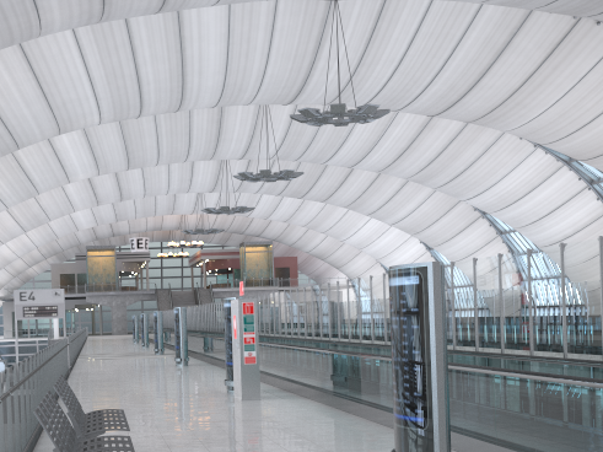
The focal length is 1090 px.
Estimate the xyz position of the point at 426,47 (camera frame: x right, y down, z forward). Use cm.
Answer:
(541, -771, 4844)

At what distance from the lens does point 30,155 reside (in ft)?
208

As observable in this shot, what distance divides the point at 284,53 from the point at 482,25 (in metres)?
8.46

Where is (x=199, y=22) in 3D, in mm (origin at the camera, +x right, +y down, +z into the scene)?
(-4191, -8267, 45152)

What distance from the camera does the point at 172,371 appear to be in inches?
1220

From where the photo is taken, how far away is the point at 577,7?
1497 inches

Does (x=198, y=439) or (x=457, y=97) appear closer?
(x=198, y=439)

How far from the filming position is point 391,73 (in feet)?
165

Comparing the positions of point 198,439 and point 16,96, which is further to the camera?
point 16,96

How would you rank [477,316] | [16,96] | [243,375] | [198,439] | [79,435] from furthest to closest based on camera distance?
1. [16,96]
2. [243,375]
3. [477,316]
4. [198,439]
5. [79,435]

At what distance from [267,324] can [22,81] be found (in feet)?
58.5

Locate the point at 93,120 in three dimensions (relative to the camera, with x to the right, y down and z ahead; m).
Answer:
(-9.73, -4.90, 51.13)

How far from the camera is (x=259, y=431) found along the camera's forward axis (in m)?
13.9

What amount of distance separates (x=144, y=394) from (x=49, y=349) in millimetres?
2109

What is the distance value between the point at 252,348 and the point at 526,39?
3226 centimetres

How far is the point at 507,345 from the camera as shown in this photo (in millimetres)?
14320

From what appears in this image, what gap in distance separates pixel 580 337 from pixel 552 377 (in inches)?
125

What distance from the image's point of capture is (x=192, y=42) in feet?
151

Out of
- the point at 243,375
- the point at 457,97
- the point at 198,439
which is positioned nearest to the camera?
the point at 198,439

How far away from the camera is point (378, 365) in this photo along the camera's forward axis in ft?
48.7

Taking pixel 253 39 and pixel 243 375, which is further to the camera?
pixel 253 39

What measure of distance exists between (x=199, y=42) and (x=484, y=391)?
37.1m

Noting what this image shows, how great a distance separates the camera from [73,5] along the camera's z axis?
3228 centimetres
